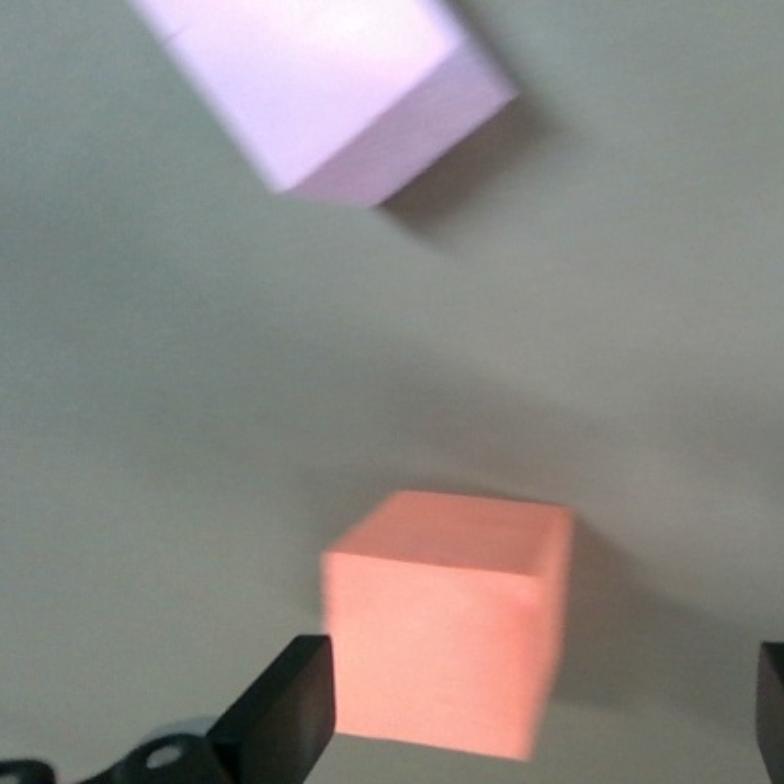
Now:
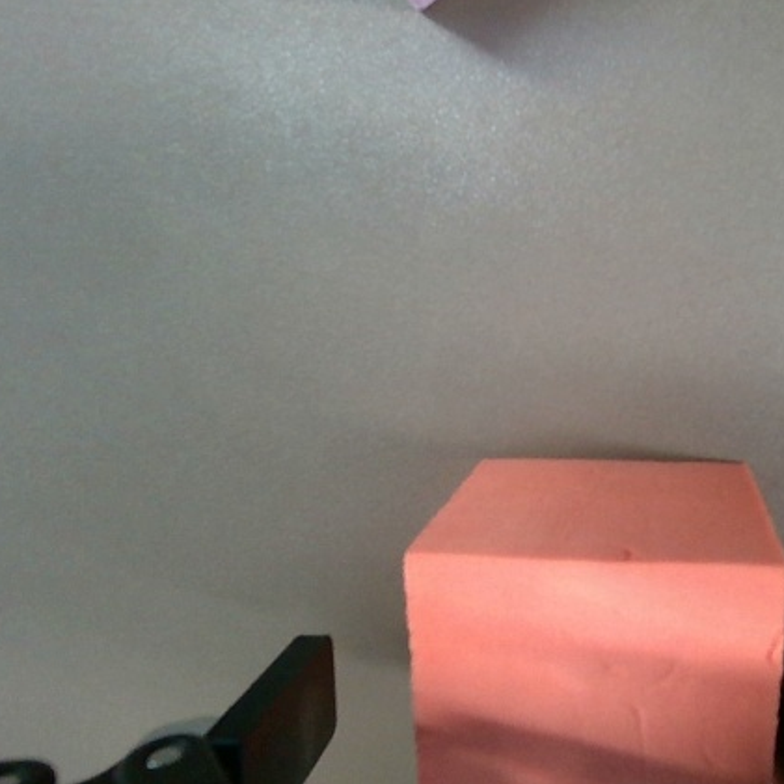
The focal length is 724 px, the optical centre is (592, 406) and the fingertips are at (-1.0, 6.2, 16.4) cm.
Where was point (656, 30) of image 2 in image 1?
[524, 231]
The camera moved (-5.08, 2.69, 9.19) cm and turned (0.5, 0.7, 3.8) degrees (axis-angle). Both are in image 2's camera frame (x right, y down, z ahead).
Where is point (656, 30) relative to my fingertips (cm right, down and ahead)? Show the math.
Match in image 1: (524, 231)
Lens distortion: small
With the camera's turn undone = (524, 231) rotated by (-0.5, -0.7, -3.8) degrees = (504, 243)
Parallax in y = 243 - 30 = 213 px
Pixels from centre = 243 - 406 = -163 px
Depth = (focal length × move down - pixels from centre × move ahead) / parallax = (724 × 2.69 - (-163) × 9.19) / 213 = (1947.56 - (-1497.97)) / 213 = 3445.53 / 213 = 16.2 cm
Right of the camera = (x - centre x) × depth / focal length = (656 - 592) × 16.2 / 724 = 1.4 cm
Down from the camera = (y - centre y) × depth / focal length = (30 - 406) × 16.2 / 724 = -8.4 cm
Offset = (right, down, depth) - fingertips = (1.4, -8.4, 16.2) - (-1.0, 6.2, 16.4) = (2.4, -14.6, -0.2) cm
Between the fingers? no
